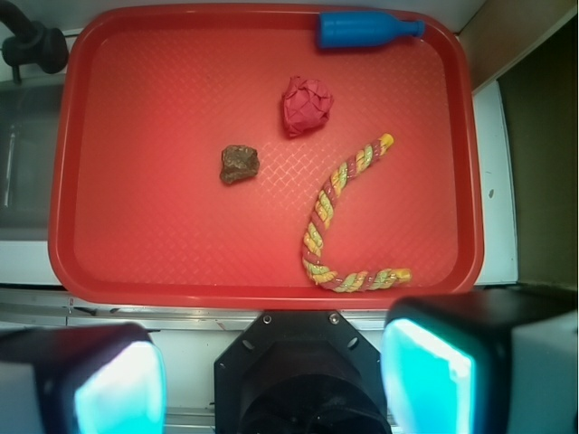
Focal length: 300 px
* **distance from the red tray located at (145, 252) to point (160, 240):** 0.8 in
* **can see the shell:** no
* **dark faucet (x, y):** (31, 46)
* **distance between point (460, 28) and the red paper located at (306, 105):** 8.6 in
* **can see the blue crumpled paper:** no
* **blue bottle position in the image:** (361, 29)
